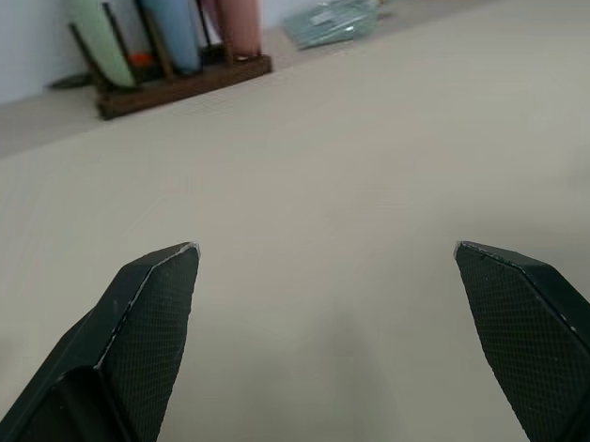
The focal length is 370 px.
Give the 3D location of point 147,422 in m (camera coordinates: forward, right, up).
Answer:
(0.066, -0.027, -0.037)

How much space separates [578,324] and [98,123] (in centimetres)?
46.9

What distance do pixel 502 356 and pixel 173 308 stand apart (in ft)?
0.24

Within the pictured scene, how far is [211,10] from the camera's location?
438mm

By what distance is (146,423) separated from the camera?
6.6 cm

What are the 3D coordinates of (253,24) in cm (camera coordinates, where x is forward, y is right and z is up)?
(43.7, -5.0, 23.4)

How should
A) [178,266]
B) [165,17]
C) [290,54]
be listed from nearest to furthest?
[178,266] → [165,17] → [290,54]

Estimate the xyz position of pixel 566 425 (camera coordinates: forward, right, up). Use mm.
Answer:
(62, 46, -35)

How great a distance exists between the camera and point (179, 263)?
8.7 centimetres

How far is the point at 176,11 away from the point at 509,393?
0.44m

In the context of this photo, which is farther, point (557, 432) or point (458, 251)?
point (458, 251)

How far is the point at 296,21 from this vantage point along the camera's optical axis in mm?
600

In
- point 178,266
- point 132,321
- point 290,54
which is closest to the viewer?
point 132,321

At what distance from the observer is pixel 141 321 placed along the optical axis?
0.07m

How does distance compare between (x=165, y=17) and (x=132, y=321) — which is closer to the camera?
(x=132, y=321)

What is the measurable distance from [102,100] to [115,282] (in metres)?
0.43

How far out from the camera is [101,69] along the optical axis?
0.41m

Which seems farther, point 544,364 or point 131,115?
point 131,115

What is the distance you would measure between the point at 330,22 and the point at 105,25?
325 millimetres

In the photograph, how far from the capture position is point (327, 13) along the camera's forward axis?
1.898 feet

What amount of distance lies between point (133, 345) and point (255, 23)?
45.4cm

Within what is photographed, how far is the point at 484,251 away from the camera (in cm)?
8.9

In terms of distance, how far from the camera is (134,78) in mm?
423
